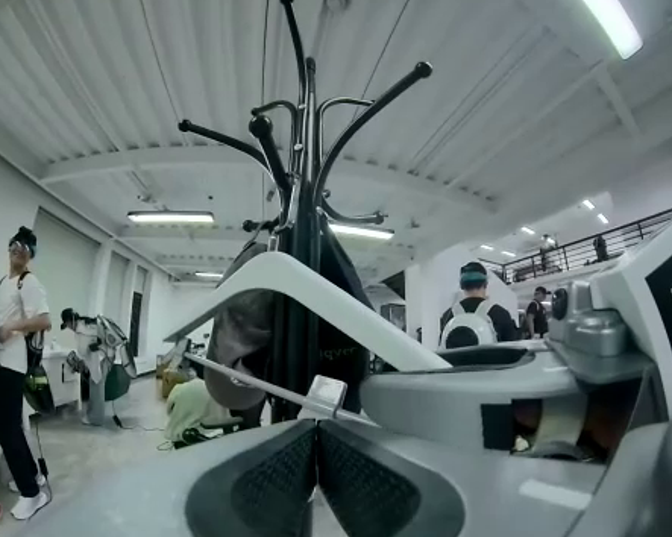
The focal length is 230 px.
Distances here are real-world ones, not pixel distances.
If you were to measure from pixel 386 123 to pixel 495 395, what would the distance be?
230.8 centimetres

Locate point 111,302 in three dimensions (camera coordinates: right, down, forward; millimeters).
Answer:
(-4325, 478, 3240)

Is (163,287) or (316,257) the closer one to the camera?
(316,257)

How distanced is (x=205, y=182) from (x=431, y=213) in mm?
2946

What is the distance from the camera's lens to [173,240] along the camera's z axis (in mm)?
3518

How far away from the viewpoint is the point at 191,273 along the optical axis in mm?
4143

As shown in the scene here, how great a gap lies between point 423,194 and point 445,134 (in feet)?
2.296

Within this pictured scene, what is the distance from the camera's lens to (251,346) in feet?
0.897

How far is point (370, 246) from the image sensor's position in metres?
4.059

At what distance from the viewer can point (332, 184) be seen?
274.7 cm

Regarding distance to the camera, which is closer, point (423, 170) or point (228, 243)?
point (423, 170)

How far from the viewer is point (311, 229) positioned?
0.974 ft

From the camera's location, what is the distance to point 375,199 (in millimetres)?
3026

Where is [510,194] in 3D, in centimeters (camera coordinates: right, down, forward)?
(224.9, -102.2, 263.4)

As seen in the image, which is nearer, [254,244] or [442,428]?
[442,428]

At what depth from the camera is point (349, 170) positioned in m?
2.300

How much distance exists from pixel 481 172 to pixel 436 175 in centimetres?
51.9

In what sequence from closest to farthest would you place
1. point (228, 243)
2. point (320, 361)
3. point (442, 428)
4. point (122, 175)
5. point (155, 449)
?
1. point (442, 428)
2. point (320, 361)
3. point (155, 449)
4. point (122, 175)
5. point (228, 243)

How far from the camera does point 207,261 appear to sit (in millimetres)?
4131

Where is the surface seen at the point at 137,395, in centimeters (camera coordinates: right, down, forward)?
(-347.2, 208.8, 274.6)

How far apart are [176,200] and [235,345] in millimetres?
3394

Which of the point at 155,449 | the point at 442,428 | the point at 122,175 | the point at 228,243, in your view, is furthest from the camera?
the point at 228,243

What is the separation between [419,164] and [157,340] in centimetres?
536.5
